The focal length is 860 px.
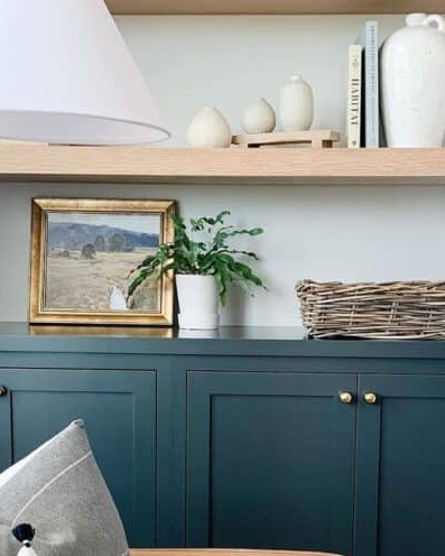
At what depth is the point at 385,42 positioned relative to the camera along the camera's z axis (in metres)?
2.41

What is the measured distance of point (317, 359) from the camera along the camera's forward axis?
6.94 ft

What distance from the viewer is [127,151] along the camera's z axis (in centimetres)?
222

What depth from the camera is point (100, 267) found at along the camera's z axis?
253 centimetres

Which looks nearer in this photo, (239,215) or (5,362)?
(5,362)

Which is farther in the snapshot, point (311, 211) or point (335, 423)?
point (311, 211)

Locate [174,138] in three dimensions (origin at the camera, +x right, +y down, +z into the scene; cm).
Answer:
(-14, -40, 258)

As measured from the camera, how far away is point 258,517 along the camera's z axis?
2.14 m

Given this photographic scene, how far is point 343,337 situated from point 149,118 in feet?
3.82

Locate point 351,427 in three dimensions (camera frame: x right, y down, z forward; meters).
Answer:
(0.32, 0.37, 2.12)

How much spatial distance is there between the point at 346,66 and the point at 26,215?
103 cm

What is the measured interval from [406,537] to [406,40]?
49.4 inches

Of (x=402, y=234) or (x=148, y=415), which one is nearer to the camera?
(x=148, y=415)

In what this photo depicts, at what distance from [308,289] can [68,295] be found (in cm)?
77

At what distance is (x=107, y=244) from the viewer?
255 cm

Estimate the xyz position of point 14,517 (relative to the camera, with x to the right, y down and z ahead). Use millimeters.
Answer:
(-265, 304, 1075)

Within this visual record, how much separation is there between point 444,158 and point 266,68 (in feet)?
2.15

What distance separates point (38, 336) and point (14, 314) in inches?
19.5

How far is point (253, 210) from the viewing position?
2.58 metres

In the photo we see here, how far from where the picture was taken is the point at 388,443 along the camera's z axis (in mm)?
2120

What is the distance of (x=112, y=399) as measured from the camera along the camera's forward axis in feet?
7.05
